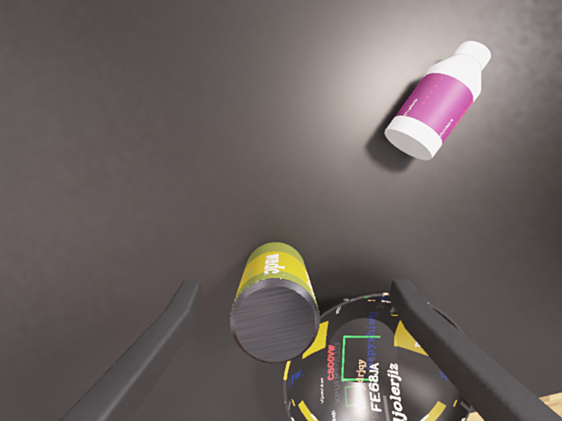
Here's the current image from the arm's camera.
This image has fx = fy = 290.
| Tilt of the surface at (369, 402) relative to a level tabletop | 37 degrees |
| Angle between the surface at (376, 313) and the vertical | 56 degrees |
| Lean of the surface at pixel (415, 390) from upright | 49 degrees |
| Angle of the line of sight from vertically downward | 7 degrees |
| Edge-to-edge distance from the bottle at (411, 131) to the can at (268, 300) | 6.1 in |
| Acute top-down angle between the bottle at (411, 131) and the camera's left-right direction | 55 degrees |
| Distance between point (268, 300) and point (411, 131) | 7.7 in |
